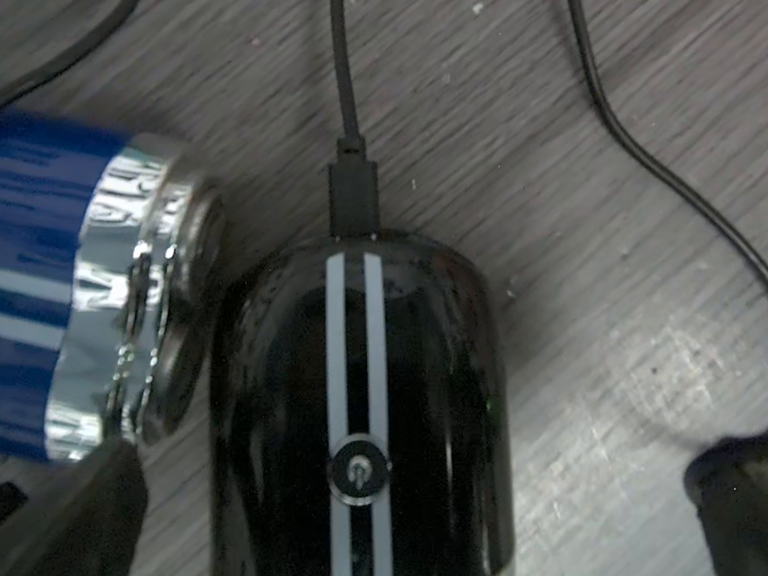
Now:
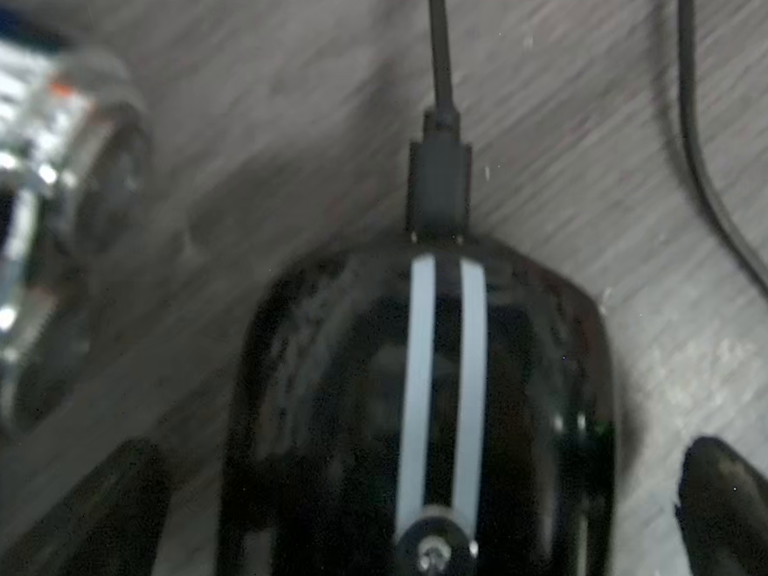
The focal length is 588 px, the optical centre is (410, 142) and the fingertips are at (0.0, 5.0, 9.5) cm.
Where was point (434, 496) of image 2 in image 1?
[356, 427]
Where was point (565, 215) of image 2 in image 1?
[479, 217]
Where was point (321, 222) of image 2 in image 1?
[281, 225]
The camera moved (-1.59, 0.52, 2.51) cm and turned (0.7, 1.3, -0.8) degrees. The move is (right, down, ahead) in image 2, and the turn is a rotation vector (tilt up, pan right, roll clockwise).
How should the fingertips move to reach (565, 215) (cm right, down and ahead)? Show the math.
Same point in image 1: (479, 217)
Lens distortion: small
With the camera's turn undone = (479, 217) rotated by (-0.7, -1.3, 0.8) degrees = (465, 225)
Parallax in x = 465 - 565 = -100 px
Pixels from centre = 465 - 410 = 55 px
Depth = (focal length * move right - pixels from centre * move ahead) / parallax = (588 * (-1.59) - 55 * 2.51) / (-100) = (-934.92 - 138.05) / (-100) = -1072.97 / (-100) = 10.7 cm
Right of the camera = (x - centre x) * depth / focal length = (565 - 410) * 10.7 / 588 = 2.8 cm
Down from the camera = (y - centre y) * depth / focal length = (215 - 142) * 10.7 / 588 = 1.3 cm
Offset = (right, down, depth) - fingertips = (2.8, 1.3, 10.7) - (0.0, 5.0, 9.5) = (2.8, -3.7, 1.2) cm
Would closing now pinch that exact spot? no
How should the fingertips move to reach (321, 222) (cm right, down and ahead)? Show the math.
Same point in image 1: (281, 225)
Lens distortion: small
With the camera's turn undone = (281, 225) rotated by (-0.7, -1.3, 0.8) degrees = (265, 231)
Parallax in x = 265 - 321 = -56 px
Pixels from centre = 265 - 410 = -145 px
Depth = (focal length * move right - pixels from centre * move ahead) / parallax = (588 * (-1.59) - (-145) * 2.51) / (-56) = (-934.92 - (-363.95)) / (-56) = -570.97 / (-56) = 10.2 cm
Right of the camera = (x - centre x) * depth / focal length = (321 - 410) * 10.2 / 588 = -1.5 cm
Down from the camera = (y - centre y) * depth / focal length = (222 - 142) * 10.2 / 588 = 1.4 cm
Offset = (right, down, depth) - fingertips = (-1.5, 1.4, 10.2) - (0.0, 5.0, 9.5) = (-1.5, -3.6, 0.7) cm
Would closing now pinch that exact spot? no
